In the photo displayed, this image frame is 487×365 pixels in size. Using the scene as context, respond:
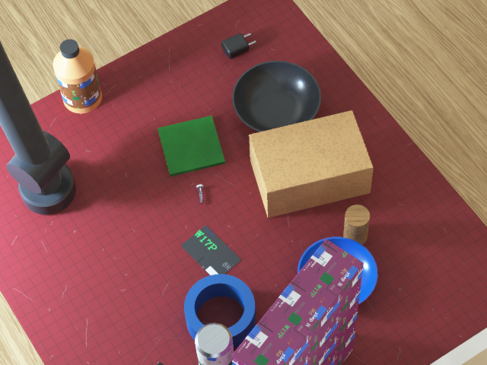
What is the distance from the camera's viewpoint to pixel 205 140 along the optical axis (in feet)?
6.525

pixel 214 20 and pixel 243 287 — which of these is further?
pixel 214 20

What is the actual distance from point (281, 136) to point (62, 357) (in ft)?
1.597

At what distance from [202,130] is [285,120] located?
143 mm

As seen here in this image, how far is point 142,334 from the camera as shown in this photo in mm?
1826

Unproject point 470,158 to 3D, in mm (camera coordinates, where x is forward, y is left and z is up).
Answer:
(2671, -511, 54)

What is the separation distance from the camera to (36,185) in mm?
1845

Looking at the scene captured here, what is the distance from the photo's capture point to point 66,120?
2.027 metres

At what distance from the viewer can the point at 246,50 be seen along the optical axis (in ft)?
6.812

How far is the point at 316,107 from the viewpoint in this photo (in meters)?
1.983

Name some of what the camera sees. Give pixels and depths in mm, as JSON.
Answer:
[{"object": "cylinder", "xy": [357, 223], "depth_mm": 1832}, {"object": "tile", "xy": [191, 146], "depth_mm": 1984}]

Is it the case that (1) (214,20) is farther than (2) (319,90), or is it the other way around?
(1) (214,20)

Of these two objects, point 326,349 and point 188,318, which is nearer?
point 326,349

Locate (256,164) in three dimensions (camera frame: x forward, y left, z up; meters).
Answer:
(1.894, -0.021, 0.029)

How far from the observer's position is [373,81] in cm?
278.4

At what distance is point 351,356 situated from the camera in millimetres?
1797

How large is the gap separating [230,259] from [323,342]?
32.5cm

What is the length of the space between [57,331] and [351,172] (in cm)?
52.0
